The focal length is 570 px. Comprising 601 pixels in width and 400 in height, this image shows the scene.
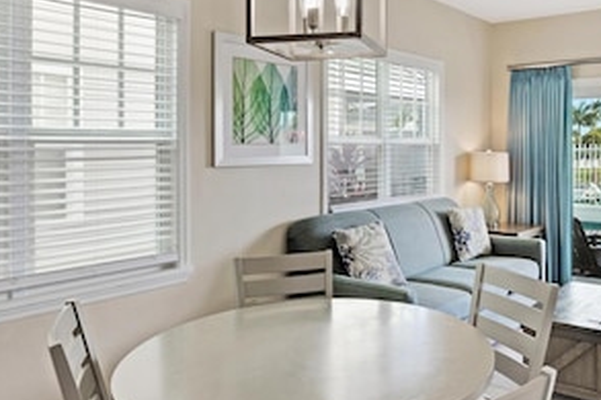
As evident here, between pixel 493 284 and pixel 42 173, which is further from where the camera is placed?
pixel 42 173

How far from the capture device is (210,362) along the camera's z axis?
71.4 inches

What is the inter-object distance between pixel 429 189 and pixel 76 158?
9.86ft

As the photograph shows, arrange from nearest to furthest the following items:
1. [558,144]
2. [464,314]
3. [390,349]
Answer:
[390,349]
[464,314]
[558,144]

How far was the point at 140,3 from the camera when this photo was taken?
114 inches

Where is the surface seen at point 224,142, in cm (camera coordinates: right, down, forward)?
(-39, -33, 327)

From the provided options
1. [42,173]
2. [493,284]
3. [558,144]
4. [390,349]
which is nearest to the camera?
[390,349]

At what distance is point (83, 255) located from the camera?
286cm

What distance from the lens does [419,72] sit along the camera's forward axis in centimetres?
468

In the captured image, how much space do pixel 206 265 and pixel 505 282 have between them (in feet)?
5.51

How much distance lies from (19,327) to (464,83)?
4.03 m

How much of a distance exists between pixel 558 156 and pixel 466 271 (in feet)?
5.97

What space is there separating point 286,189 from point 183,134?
31.5 inches

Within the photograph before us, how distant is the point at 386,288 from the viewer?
304cm

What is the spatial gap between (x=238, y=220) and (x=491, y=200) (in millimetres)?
3088

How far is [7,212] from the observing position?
2.62 metres

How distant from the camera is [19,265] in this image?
2.66 metres

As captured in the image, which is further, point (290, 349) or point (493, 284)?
point (493, 284)

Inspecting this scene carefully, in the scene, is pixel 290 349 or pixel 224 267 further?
pixel 224 267

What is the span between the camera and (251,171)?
3443 millimetres

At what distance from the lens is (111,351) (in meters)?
2.95

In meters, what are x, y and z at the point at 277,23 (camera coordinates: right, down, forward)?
(-0.11, -1.02, 3.25)

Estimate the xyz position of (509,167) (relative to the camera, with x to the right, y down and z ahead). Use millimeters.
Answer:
(2082, -322, 5354)
